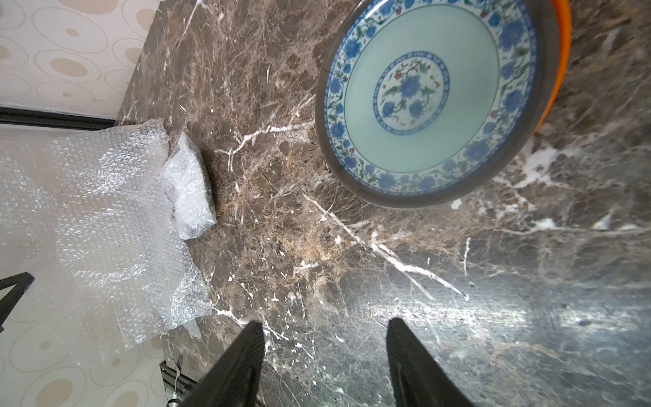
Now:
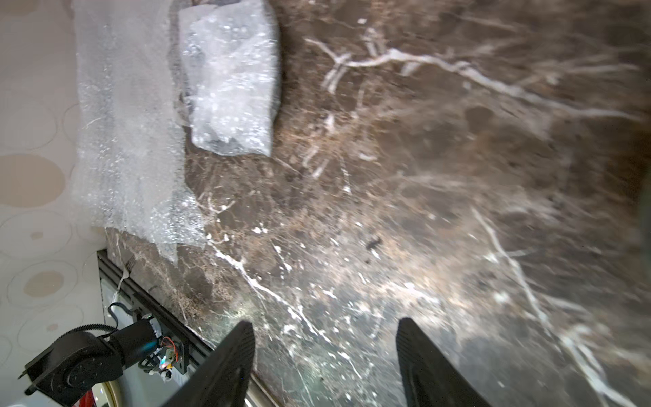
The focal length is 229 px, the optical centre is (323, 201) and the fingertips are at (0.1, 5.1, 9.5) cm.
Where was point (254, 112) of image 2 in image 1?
[197, 202]
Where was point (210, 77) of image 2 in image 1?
[177, 195]
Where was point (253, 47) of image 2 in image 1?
[190, 169]
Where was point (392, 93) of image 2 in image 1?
[252, 156]
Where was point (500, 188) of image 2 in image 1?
[307, 176]
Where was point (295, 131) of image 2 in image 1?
[226, 202]
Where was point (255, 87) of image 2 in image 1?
[196, 188]
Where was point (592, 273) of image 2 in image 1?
[358, 197]
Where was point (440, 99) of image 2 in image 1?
[269, 148]
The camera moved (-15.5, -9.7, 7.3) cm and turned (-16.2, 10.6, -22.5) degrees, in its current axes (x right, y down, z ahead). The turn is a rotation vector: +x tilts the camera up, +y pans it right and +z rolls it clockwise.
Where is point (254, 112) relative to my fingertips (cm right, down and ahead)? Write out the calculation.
Match in image 1: (197, 202)
Lens distortion: small
With the camera's turn undone = (197, 202) rotated by (16.2, -10.6, 22.5) degrees = (148, 63)
Shift in x = 148 − 254 = -106 px
Pixels from centre = 148 − 323 = -175 px
Depth = (focal length × move right − pixels from centre × move ahead) / shift = (229 × (-15.5) − (-175) × 7.3) / (-106) = (-3549.5 − (-1277.5)) / (-106) = -2272 / (-106) = 21.4 cm
Right of the camera ≈ -6.5 cm
Down from the camera ≈ -7.8 cm
From the fingertips = (right, down, depth) − fingertips = (-6.5, -7.8, 21.4) − (0.1, 5.1, 9.5) = (-6.6, -12.9, 11.9) cm
Would the fingertips close on that exact spot? no
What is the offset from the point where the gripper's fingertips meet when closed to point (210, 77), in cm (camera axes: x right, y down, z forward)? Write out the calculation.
Match in image 1: (177, 195)
Lens distortion: small
With the camera's turn undone = (177, 195) rotated by (16.2, -10.6, 22.5) degrees = (123, 41)
Shift in x = 123 − 210 = -87 px
Pixels from centre = 123 − 323 = -200 px
Depth = (focal length × move right − pixels from centre × move ahead) / shift = (229 × (-15.5) − (-200) × 7.3) / (-87) = (-3549.5 − (-1460)) / (-87) = -2089.5 / (-87) = 24.0 cm
Right of the camera ≈ -11.9 cm
Down from the camera ≈ -12.2 cm
From the fingertips = (right, down, depth) − fingertips = (-11.9, -12.2, 24.0) − (0.1, 5.1, 9.5) = (-12.0, -17.3, 14.5) cm
Would the fingertips close on that exact spot? no
